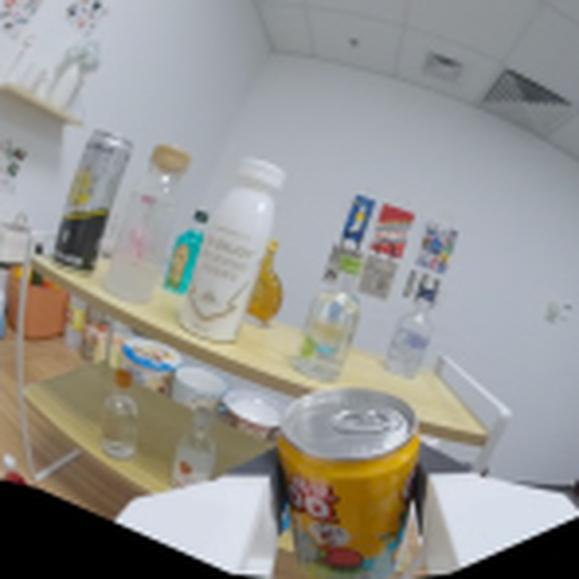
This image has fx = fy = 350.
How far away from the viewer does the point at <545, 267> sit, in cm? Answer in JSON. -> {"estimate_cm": 180.0}
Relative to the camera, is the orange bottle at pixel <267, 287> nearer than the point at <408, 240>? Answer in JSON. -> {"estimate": true}
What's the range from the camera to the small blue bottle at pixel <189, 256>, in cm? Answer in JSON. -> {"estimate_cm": 38.5}
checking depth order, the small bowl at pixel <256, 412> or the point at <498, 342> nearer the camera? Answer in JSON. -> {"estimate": "small bowl at pixel <256, 412>"}
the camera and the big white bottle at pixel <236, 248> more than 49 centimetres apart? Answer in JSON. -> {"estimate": false}
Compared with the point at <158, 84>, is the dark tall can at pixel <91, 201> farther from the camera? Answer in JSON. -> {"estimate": false}
